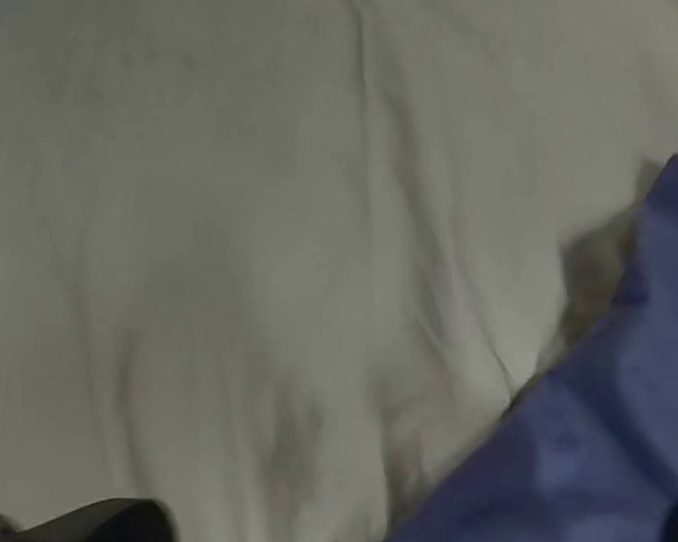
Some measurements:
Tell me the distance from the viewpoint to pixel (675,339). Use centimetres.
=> I'd say 13.1 centimetres.
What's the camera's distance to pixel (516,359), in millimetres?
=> 160 millimetres from the camera.
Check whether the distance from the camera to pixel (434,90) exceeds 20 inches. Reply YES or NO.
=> NO
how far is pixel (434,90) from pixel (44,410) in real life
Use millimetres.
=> About 241 millimetres.
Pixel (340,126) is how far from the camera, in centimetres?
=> Close to 22.8 centimetres.
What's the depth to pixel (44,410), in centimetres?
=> Looks like 19.5 centimetres.
